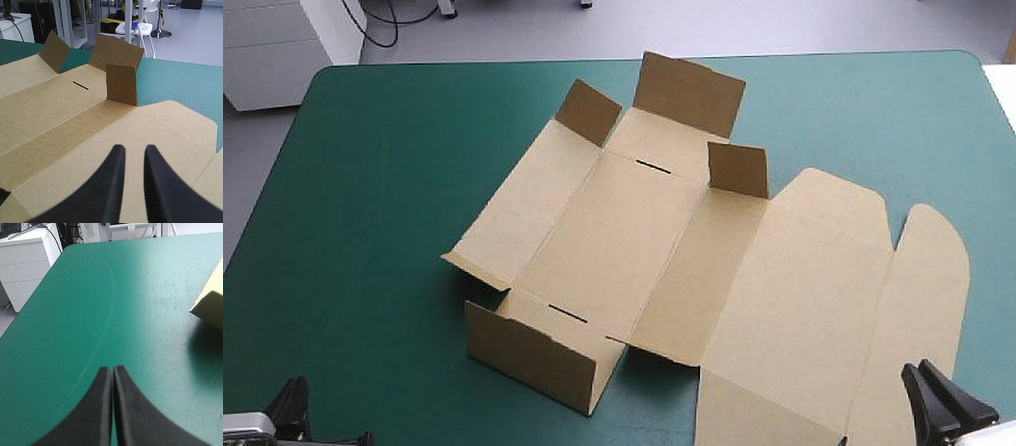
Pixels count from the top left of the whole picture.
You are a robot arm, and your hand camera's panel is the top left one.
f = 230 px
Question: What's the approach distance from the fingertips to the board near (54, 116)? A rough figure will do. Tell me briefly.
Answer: To be level with the board near (54, 116), the gripper must still advance 33 cm.

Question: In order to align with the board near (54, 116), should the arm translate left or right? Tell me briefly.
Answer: With the gripper as reference, the board near (54, 116) sits to the left.

